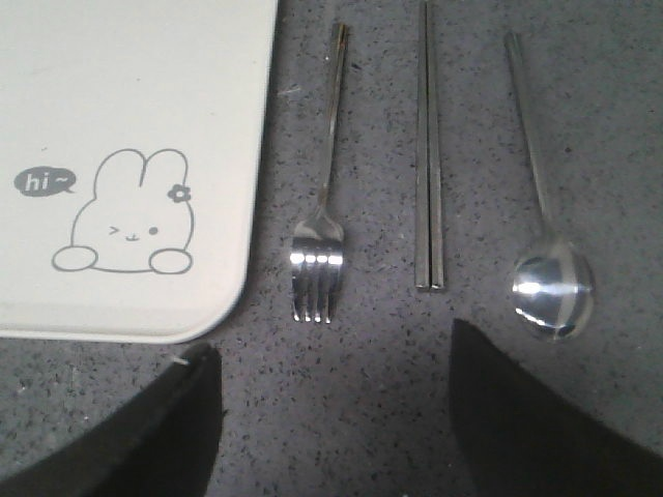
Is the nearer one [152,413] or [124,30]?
[152,413]

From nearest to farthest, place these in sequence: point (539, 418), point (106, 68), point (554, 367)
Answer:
point (539, 418) → point (554, 367) → point (106, 68)

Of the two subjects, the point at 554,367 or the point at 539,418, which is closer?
the point at 539,418

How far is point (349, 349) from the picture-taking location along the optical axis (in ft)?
0.75

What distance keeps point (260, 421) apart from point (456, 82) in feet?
0.69

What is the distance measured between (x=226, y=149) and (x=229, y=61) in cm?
6.2

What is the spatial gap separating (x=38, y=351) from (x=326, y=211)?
147 mm

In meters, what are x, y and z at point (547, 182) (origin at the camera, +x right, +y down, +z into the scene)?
(0.113, -0.028, 0.264)

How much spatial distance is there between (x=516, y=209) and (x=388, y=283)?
0.08 m

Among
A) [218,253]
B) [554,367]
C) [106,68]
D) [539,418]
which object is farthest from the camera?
[106,68]

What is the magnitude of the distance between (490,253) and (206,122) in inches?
6.50

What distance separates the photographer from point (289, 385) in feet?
0.73

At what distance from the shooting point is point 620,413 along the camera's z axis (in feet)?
0.71

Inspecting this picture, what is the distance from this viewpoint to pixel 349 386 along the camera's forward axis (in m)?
0.22

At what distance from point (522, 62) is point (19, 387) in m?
0.31

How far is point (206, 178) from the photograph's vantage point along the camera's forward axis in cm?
26.6

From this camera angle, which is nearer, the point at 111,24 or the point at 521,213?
the point at 521,213

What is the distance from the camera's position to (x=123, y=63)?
300 mm

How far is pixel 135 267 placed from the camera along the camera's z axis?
24.6 cm

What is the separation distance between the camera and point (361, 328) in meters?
0.23

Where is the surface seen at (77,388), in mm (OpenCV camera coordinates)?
(-110, 67, 225)

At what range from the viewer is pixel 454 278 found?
24.3cm

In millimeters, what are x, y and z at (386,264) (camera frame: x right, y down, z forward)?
(28, 14, 247)
